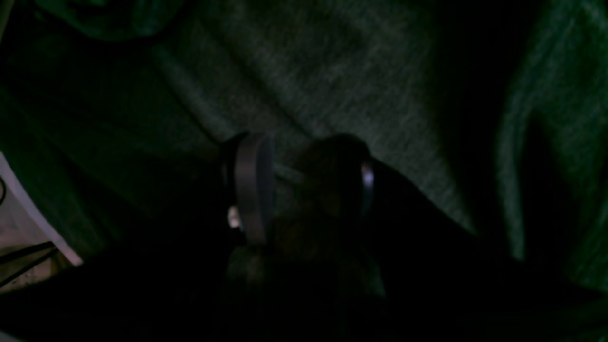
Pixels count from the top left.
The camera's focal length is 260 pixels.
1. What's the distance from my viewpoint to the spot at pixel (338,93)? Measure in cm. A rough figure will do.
approx. 11 cm
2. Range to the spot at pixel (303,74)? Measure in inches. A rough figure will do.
approx. 4 in
